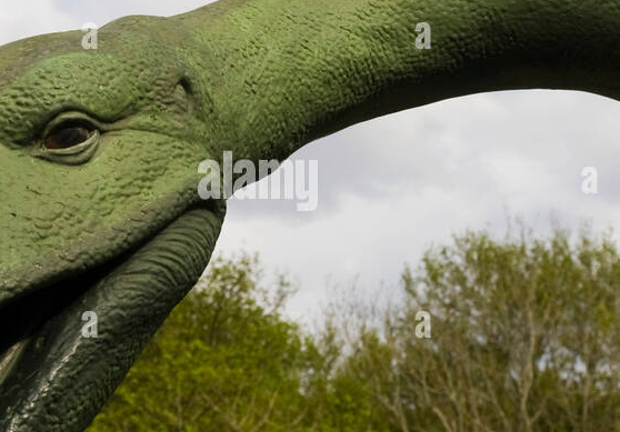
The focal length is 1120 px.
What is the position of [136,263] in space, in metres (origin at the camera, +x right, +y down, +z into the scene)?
(-0.24, 0.06, 1.51)

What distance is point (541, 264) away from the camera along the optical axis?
897 inches

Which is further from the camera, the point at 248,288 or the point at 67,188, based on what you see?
the point at 248,288

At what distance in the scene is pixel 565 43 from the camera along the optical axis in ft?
6.14

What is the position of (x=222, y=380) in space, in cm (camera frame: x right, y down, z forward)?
(-140, 263, 1776)

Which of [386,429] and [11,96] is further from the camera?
[386,429]

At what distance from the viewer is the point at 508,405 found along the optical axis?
21.3m

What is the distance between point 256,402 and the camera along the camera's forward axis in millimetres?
17966

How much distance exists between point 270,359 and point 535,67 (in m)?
19.0

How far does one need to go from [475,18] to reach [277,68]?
0.36 m

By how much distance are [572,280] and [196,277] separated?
71.6 ft

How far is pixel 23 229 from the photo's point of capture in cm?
138

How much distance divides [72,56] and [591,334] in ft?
69.7

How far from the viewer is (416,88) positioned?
1845mm

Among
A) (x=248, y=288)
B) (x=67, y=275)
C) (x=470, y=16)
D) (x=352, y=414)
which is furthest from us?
(x=248, y=288)

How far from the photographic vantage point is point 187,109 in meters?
1.57

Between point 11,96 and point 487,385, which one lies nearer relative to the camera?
point 11,96

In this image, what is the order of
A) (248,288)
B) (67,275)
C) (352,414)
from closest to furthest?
(67,275)
(352,414)
(248,288)

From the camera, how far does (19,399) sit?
1437mm

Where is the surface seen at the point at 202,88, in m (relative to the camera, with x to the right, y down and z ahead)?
(-0.15, -0.18, 1.59)

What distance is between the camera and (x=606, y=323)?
71.1ft

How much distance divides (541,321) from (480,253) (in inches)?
79.2

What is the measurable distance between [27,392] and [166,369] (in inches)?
654
